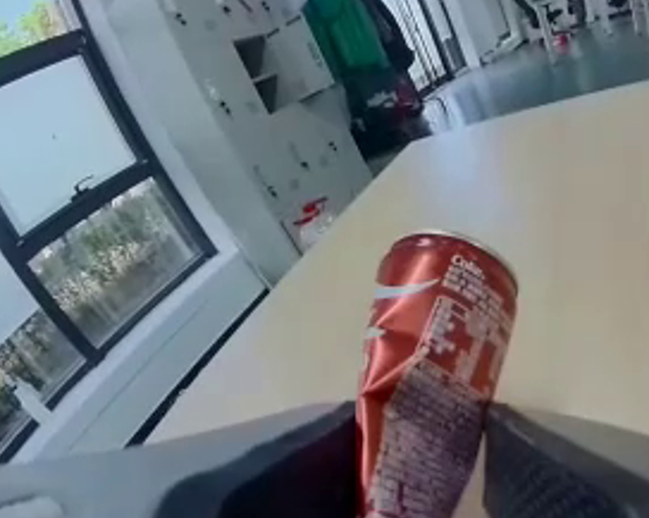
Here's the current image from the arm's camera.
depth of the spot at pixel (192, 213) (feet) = 7.1
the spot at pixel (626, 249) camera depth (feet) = 0.6
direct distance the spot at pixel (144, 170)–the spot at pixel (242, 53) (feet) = 2.7
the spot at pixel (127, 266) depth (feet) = 6.6
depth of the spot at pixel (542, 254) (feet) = 0.8
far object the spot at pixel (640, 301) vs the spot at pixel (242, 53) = spot at pixel (242, 53)
